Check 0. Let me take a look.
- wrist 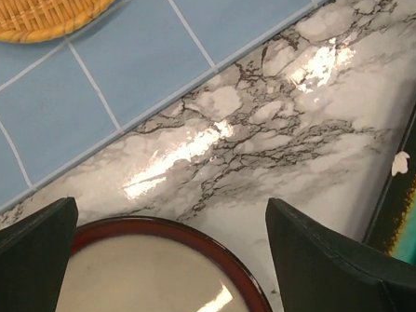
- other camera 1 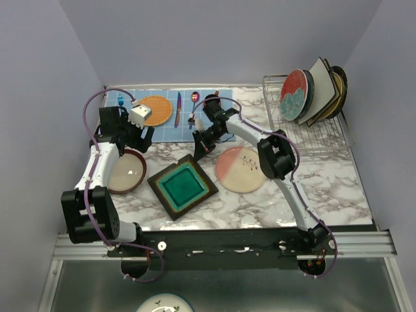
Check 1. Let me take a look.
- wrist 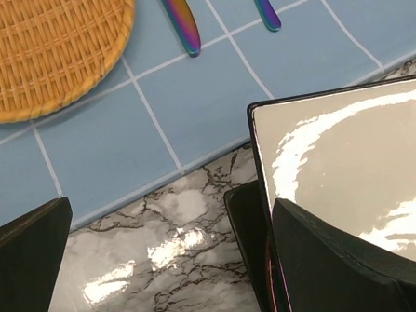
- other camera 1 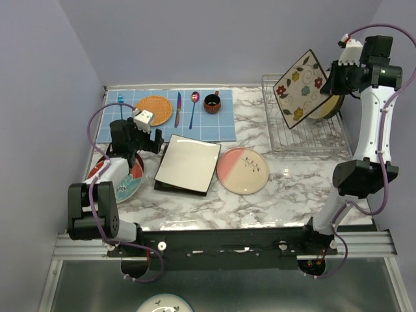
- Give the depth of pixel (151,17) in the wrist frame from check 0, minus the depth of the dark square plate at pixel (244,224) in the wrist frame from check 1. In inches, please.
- 1.5in.
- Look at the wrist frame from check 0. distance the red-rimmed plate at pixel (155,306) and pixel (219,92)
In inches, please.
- Approximately 6.5in.
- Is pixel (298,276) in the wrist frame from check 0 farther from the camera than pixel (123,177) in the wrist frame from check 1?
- No.
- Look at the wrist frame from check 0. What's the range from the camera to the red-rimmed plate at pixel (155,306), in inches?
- Approximately 10.5in.
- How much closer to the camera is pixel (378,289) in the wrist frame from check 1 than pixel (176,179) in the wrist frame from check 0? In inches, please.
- 8.0in.
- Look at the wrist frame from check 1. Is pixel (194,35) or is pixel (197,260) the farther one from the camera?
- Pixel (194,35).
